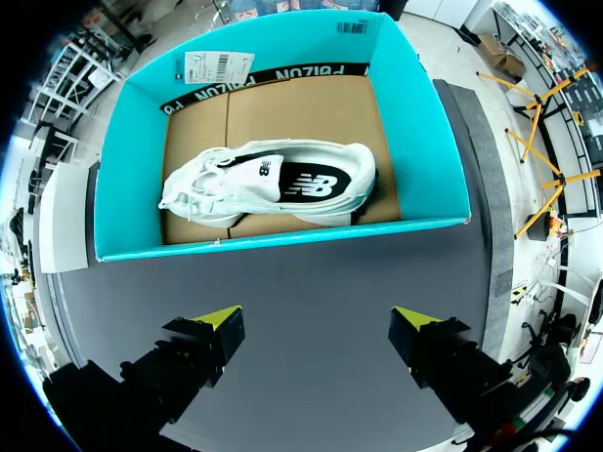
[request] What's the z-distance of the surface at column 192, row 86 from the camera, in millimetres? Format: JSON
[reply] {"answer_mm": 259}
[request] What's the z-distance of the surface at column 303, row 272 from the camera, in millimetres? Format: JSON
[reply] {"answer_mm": 287}
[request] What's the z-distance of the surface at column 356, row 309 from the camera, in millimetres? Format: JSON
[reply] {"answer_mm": 277}
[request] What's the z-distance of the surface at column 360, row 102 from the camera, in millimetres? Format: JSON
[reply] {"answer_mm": 286}
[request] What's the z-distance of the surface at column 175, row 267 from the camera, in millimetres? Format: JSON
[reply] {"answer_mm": 308}
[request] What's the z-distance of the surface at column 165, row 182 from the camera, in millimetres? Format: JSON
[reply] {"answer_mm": 254}
